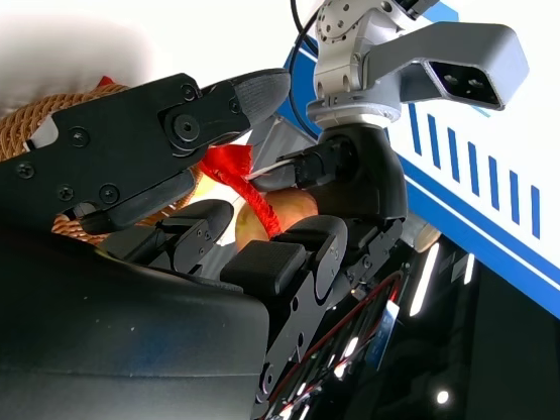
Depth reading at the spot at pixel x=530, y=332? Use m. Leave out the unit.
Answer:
2.79
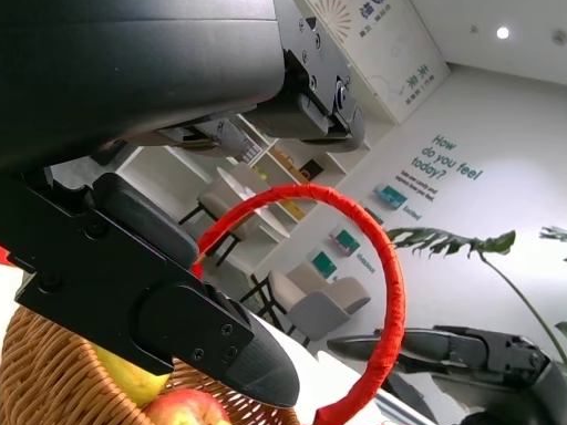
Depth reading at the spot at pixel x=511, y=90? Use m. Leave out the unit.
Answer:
3.55
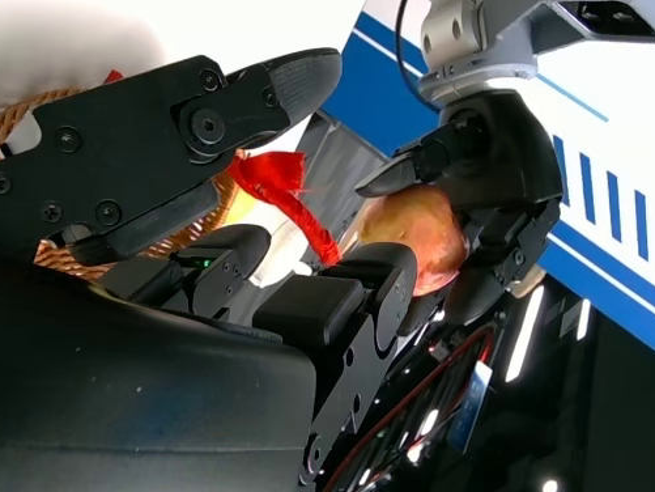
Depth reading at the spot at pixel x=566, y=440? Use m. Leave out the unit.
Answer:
3.19
